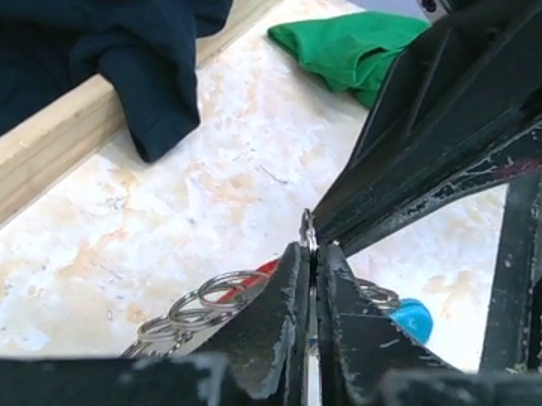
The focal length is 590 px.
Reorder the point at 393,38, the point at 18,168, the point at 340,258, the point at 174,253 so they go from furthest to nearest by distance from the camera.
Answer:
1. the point at 393,38
2. the point at 174,253
3. the point at 18,168
4. the point at 340,258

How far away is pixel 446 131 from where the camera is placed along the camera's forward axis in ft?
0.494

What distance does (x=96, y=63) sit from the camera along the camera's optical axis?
1.338ft

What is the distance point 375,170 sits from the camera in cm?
16.5

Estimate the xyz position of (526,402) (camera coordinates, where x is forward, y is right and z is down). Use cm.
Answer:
(3.3, 1.5, 1.1)

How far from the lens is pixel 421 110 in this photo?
168 millimetres

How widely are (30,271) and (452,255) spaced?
0.979ft

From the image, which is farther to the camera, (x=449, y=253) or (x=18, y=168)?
(x=449, y=253)

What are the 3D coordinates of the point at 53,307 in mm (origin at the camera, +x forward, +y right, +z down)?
(335, -121, 58)

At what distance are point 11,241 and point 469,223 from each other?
0.343 metres

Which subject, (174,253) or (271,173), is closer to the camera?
(174,253)

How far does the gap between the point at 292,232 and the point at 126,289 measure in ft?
0.411

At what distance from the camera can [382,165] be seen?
162 mm

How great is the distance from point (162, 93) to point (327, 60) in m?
0.183

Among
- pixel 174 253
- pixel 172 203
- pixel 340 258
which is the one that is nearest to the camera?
pixel 340 258

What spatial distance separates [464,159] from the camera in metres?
0.154

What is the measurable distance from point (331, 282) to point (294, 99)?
431mm

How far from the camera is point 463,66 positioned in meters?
0.175

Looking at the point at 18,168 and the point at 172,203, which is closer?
the point at 18,168

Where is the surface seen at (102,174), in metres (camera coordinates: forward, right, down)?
(0.412, -0.116, -0.020)

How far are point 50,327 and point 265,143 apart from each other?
22.6 cm

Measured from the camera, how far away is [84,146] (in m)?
0.404

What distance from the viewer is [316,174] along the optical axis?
473mm
